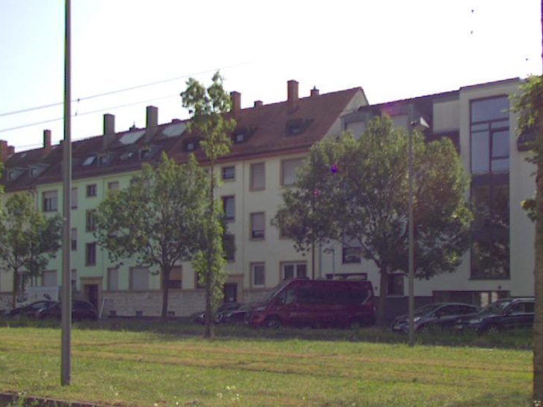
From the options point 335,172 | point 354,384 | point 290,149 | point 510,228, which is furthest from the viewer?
point 290,149

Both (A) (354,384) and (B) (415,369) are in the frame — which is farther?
(B) (415,369)

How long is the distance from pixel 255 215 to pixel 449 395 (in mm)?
38978

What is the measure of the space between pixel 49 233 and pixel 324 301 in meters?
23.0

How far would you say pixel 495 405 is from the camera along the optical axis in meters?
8.56

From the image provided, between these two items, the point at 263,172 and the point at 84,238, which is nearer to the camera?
the point at 263,172

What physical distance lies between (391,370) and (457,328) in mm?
16230

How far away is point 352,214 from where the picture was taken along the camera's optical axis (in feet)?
118

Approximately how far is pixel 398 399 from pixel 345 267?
35254 millimetres

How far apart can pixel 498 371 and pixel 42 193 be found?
5193 centimetres

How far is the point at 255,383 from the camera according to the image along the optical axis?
1060 cm

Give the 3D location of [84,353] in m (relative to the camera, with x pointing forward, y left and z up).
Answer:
(16.59, 4.23, -3.29)

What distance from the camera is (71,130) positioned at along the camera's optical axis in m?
10.5

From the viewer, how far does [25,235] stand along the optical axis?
50.7 m

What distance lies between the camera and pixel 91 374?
1105cm

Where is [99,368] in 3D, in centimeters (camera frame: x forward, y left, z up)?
(1227, 287, -268)

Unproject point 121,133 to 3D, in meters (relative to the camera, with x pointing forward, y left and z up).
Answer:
(63.48, 12.62, 5.68)

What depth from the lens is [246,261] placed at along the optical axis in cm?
4806

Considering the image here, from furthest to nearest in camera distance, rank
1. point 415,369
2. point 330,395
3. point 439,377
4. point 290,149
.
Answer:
point 290,149, point 415,369, point 439,377, point 330,395

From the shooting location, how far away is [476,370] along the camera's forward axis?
1330 centimetres

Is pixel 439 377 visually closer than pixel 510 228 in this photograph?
Yes

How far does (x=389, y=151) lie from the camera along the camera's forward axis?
112 ft

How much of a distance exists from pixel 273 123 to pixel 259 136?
4.54 ft
